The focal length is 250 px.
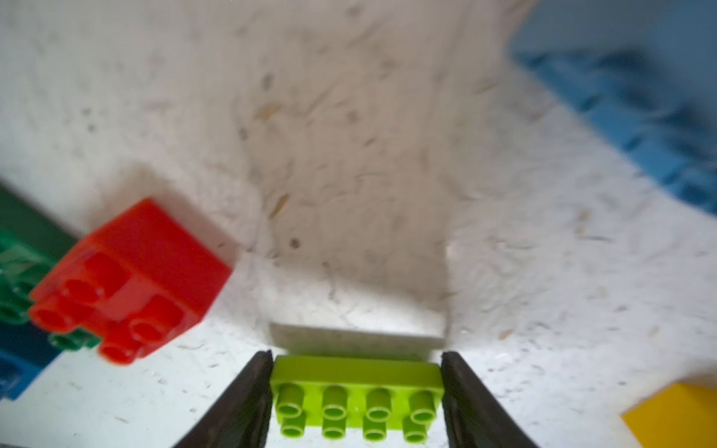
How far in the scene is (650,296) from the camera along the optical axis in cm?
8.4

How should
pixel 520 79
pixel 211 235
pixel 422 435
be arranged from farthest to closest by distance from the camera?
pixel 422 435
pixel 211 235
pixel 520 79

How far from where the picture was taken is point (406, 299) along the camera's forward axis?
87mm

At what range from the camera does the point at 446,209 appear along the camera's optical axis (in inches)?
2.75

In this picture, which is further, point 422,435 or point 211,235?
point 422,435

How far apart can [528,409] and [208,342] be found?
0.152m

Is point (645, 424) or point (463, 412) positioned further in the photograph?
point (645, 424)

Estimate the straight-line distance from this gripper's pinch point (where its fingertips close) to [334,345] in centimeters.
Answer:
1.2

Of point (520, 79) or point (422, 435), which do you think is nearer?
point (520, 79)

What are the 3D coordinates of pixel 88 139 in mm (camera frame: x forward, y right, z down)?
(62, -67, -20)

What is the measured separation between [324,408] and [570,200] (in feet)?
0.322

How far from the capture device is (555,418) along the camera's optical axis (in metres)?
0.126

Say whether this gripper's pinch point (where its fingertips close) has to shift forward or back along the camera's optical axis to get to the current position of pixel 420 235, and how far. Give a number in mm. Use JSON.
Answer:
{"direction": "back", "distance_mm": 21}

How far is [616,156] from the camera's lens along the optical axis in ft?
0.202

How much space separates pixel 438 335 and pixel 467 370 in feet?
0.054

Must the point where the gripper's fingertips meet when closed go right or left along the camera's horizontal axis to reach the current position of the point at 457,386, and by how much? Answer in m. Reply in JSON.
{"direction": "right", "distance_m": 0.031}

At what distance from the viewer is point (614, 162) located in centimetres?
6.2

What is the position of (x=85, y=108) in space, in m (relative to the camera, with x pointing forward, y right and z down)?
(0.059, -0.064, -0.026)

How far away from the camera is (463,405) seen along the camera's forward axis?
7.4 cm

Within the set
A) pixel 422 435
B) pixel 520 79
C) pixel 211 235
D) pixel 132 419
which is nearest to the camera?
pixel 520 79

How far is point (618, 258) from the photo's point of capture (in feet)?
0.251

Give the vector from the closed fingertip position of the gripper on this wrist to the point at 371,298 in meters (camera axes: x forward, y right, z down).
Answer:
(-0.008, 0.005, -0.026)

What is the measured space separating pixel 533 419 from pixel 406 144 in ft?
0.499

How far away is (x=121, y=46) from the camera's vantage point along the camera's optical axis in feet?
0.173

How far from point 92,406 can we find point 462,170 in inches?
8.13

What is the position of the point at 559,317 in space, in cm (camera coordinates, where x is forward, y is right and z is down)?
(9.0, 7.4, 3.2)

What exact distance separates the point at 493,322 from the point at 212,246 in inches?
3.95
